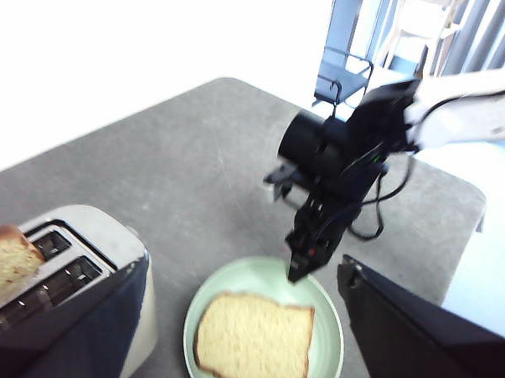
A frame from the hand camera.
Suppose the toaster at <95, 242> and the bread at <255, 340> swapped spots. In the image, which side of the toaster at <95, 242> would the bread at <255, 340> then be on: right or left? left
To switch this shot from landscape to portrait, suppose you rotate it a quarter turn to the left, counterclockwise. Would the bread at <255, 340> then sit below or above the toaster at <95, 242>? above
